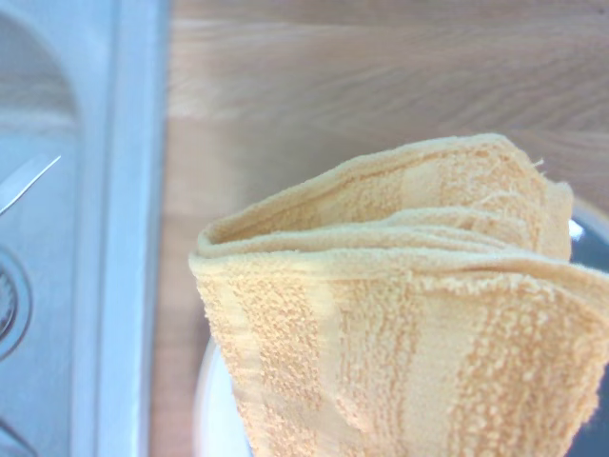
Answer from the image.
- Given 60 centimeters, is the surface at <119, 397> nearer the camera than that? Reply YES or NO.
= YES
- I need to know if the surface at <19, 94> is closer than 15 centimeters to the camera. Reply YES or NO.
= NO
- the depth at the surface at <63, 136>? Answer in centimetres. Roughly is fine. Number only.
= 32
- What is the direct line distance between the surface at <188, 403> and the surface at <226, 181>? Answer in centimetres. Roughly is fine. Number only.
= 13
- what depth is the surface at <188, 403> at
Answer in centimetres. Roughly is fine. Number only.
= 32
- Please report the distance between the lens and the surface at <226, 181>. Answer in centimetres. Roughly is fine. Number only.
= 32
